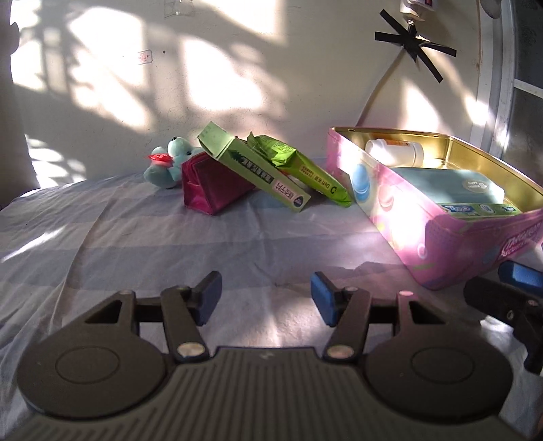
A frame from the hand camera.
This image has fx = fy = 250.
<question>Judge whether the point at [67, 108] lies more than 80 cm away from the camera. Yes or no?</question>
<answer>no</answer>
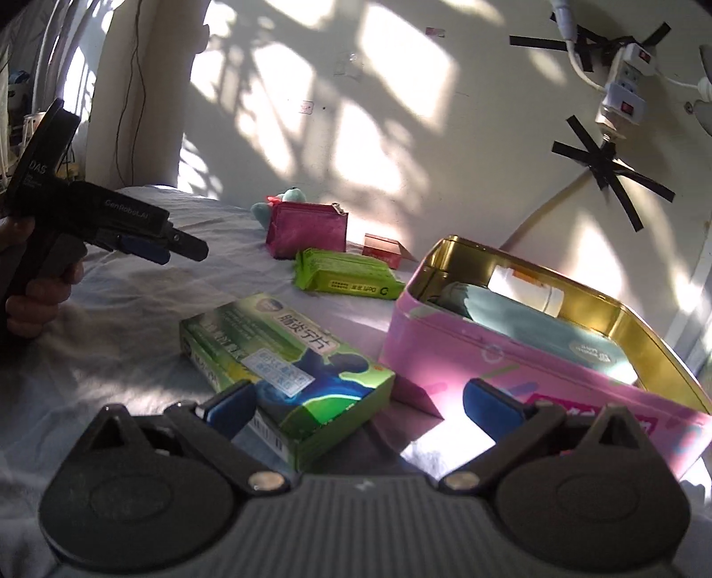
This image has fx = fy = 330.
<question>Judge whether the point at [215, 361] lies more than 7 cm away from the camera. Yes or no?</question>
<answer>yes</answer>
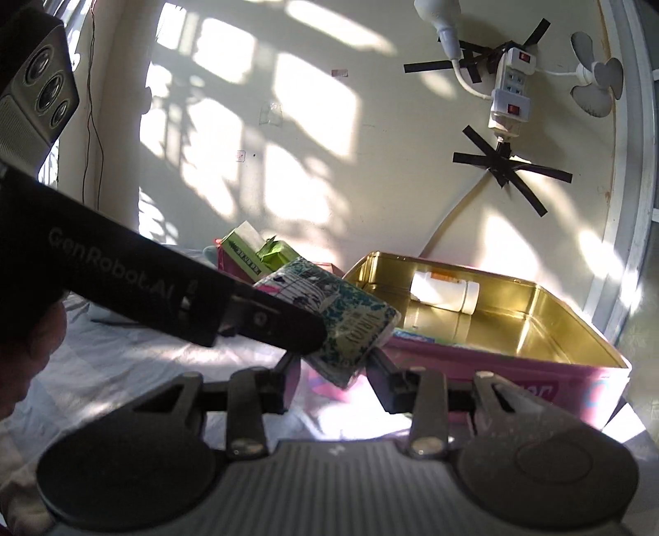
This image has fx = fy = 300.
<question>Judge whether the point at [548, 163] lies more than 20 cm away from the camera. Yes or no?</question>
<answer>yes</answer>
